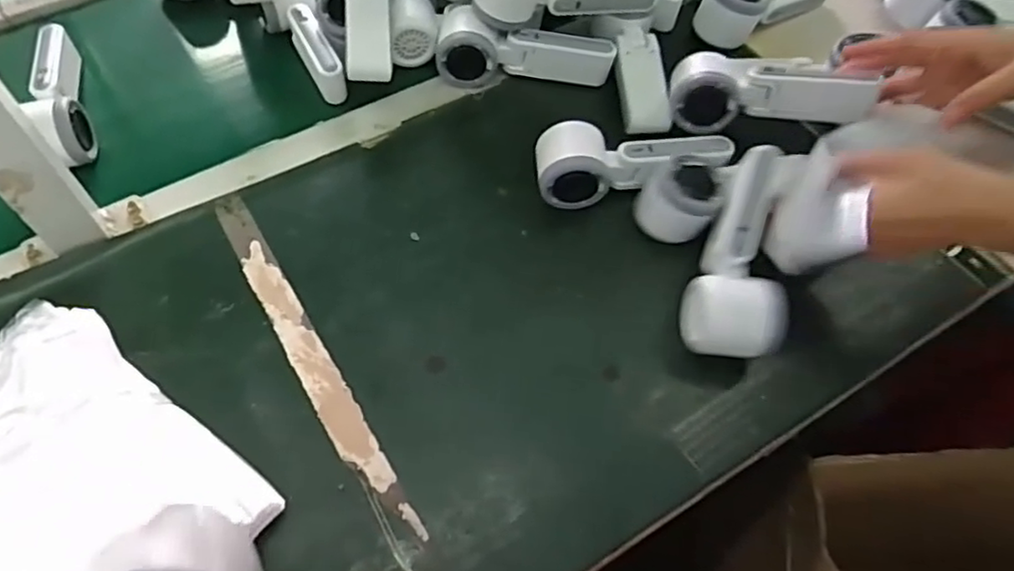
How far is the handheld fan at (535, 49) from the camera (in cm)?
62.9
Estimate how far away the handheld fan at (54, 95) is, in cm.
59.1
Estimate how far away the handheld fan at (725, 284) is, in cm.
49.0
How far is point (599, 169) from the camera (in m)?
0.527
